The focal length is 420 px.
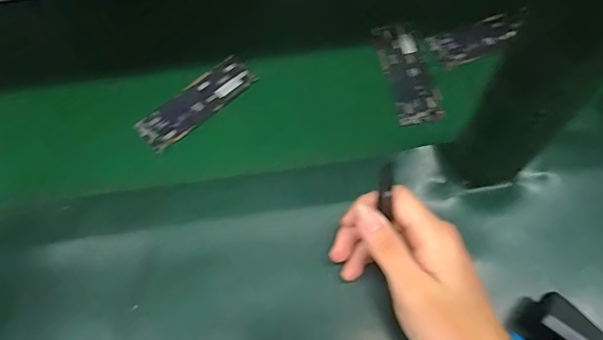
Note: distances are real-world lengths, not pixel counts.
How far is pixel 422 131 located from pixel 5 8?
48.9 centimetres

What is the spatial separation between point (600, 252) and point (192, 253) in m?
0.354

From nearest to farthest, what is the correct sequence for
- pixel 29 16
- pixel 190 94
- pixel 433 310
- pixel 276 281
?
pixel 433 310 → pixel 276 281 → pixel 190 94 → pixel 29 16

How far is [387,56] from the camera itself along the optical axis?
438mm

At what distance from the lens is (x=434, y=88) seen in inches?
16.37

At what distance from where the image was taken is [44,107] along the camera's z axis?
441 mm

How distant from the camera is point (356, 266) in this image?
1.069 ft

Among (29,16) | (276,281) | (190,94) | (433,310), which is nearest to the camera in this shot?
(433,310)

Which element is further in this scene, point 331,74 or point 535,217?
point 331,74

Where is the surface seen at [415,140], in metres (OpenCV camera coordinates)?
(0.106, -0.027, 0.393)

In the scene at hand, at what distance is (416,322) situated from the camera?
0.889 feet

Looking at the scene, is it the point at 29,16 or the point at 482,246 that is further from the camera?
the point at 29,16

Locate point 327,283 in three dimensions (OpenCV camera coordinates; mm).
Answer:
(21, 91, 341)

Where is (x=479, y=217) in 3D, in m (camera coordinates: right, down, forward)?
(0.153, 0.040, 0.361)

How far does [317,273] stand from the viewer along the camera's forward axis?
0.347 m

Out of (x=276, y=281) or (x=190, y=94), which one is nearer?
(x=276, y=281)

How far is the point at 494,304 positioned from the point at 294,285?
0.159 metres

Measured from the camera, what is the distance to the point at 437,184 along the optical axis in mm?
370

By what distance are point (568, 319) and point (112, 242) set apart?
360 millimetres

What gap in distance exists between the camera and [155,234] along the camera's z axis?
37.4 cm

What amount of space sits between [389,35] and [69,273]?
1.234 ft

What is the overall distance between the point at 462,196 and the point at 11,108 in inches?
17.77

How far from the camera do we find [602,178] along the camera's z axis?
36.9 cm
